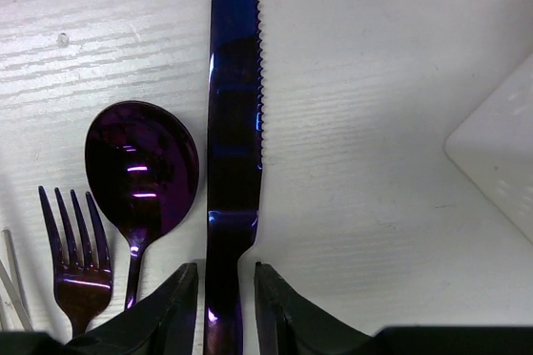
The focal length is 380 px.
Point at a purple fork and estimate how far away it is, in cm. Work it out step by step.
Position in the image: (82, 281)
Opposite edges: (53, 262), (107, 254)
Apparent size = √((107 − 53)² + (262 − 254)²) = 55 px
Actual size ≈ 2.1 cm
Distance from the camera = focal length × actual size / apparent size = 380 × 2.1 / 55 = 14.5 cm
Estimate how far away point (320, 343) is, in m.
0.071
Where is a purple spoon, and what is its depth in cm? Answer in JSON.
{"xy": [142, 157], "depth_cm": 11.6}
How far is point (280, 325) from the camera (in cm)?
8.3
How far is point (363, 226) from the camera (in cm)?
14.6
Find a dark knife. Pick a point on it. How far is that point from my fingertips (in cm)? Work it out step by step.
Where the fingertips would meet: at (224, 271), depth ≈ 14.9 cm
Dark knife: at (235, 70), depth ≈ 12.7 cm
Ahead = object depth − fingertip depth = 12.7 − 14.9 = -2.2 cm
Right of the fingertips ≈ 0.3 cm
Down from the fingertips ≈ -7.1 cm
Straight-line distance = √(ahead² + right² + down²) = √((-2.2)² + 0.3² + (-7.1)²) = 7.4 cm
